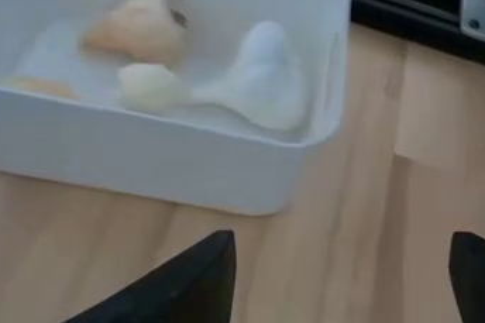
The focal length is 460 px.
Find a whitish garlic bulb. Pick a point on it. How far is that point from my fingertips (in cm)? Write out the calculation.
Where the fingertips would meet: pixel (351, 257), depth ≈ 11.0 cm
Whitish garlic bulb: pixel (141, 31), depth ≈ 26.6 cm
Ahead = object depth - fingertip depth = 26.6 - 11.0 = 15.6 cm
Right of the fingertips ≈ -10.8 cm
Down from the fingertips ≈ -10.4 cm
Distance = sqrt(ahead^2 + right^2 + down^2) = sqrt(15.6^2 + (-10.8)^2 + (-10.4)^2) = 21.6 cm
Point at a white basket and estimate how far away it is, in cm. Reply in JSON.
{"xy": [219, 165], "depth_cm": 20.7}
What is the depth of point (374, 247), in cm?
26.3
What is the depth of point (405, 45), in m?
0.360
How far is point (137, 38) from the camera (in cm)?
26.8
